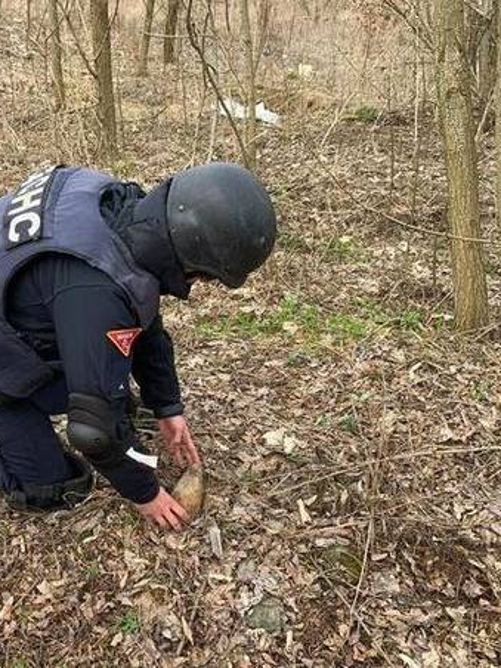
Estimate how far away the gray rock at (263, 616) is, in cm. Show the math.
Opposite edges: (244, 617), (287, 617)
Actual size ≈ 15.8 cm
Size in pixels = 287 - 244 = 43 px
Focal length ≈ 720 px
Distance = focal length × actual size / size in pixels = 720 × 15.8 / 43 = 264.6 cm
